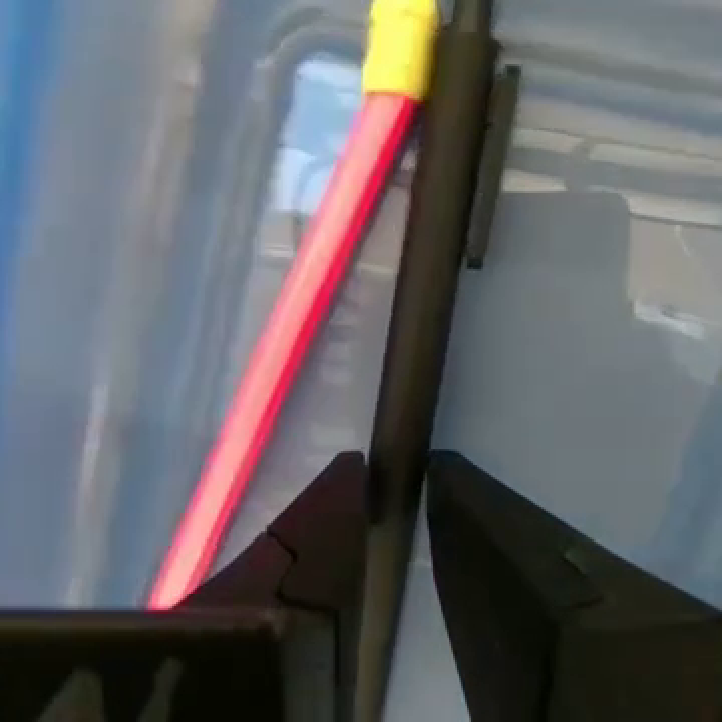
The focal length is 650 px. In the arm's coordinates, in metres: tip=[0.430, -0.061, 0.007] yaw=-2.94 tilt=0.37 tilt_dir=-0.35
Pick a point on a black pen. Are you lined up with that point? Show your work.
Black pen: pixel (408, 301)
Going straight down, the gripper lands at: (394, 474)
Error right in the picture ≈ 0.003 m
Error up in the picture ≈ 0.029 m
Picture right, in the arm's axes = (cos(yaw), sin(yaw)) = (cos(-2.94), sin(-2.94)) = (-0.980, -0.200)
Picture up, in the arm's axes = (-sin(yaw), cos(yaw)) = (0.200, -0.980)
Move = error right × picture right + error up × picture up = 0.003 × (-0.980, -0.200) + 0.029 × (0.200, -0.980) = (0.003, -0.029) m
Goal = tip + move = (0.430, -0.061) + (0.003, -0.029) = (0.433, -0.090) m
Distance to move = √(0.003² + (-0.029)²) = 0.029 m
Lined up (within 0.02 m)? 0.029 ≥ 0.02, so no
